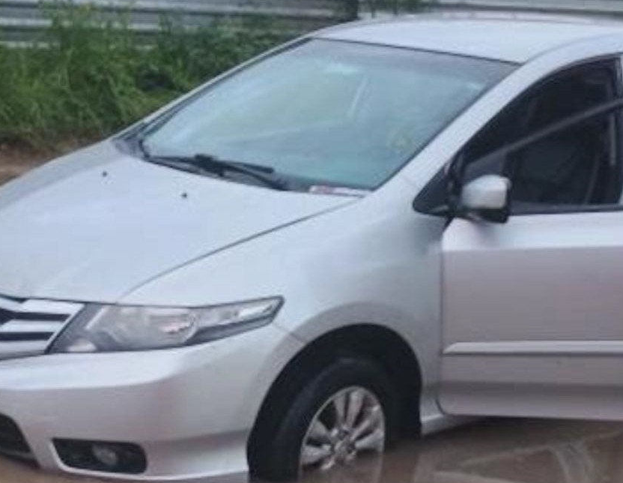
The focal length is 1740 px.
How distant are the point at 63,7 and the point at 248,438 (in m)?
7.30

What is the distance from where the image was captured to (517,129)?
20.4ft

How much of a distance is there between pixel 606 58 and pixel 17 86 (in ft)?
19.3

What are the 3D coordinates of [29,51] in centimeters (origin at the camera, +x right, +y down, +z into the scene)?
(-194, -131, 1203)

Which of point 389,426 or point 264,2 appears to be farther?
point 264,2

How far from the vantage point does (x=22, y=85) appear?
11.6 meters

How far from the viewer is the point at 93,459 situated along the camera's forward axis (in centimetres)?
543

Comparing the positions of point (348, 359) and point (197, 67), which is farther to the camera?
point (197, 67)

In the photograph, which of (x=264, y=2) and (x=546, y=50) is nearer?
(x=546, y=50)

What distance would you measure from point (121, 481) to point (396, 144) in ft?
5.13

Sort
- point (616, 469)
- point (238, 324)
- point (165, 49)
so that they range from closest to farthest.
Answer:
point (238, 324), point (616, 469), point (165, 49)

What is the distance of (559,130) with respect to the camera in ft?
20.0

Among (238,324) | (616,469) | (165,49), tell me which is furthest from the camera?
(165,49)

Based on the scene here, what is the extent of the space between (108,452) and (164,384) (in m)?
0.33

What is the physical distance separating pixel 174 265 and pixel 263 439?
0.64 m

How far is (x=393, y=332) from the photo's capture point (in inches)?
227

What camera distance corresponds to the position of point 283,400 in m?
5.52

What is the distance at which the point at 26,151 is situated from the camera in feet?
37.9

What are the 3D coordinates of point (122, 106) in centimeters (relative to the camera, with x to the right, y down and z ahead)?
(-131, -93, 1208)

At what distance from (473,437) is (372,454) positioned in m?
0.67

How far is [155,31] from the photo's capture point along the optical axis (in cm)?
1292

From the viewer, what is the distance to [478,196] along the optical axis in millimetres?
5763

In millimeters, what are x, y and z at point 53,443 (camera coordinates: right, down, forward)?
(-798, 624, 5371)
